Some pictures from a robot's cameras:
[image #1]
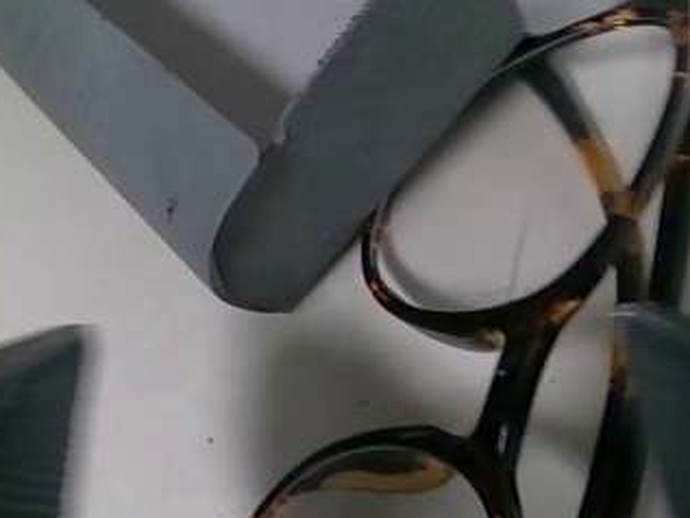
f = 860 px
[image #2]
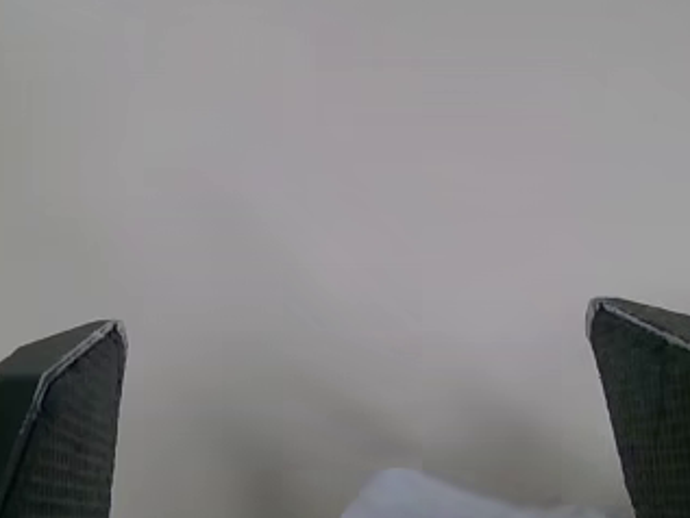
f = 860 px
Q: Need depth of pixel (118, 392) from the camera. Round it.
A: ~0.10 m.
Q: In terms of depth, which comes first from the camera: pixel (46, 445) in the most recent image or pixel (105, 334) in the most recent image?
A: Pixel (46, 445) in the most recent image.
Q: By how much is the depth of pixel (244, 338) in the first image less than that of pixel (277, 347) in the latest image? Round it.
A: 0.05 m.
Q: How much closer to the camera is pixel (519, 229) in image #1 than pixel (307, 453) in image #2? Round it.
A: 0.04 m.
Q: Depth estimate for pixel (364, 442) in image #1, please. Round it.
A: ~0.12 m.
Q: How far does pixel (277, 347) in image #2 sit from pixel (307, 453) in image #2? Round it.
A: ~0.03 m.
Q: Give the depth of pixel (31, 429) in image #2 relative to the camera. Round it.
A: ~0.07 m.
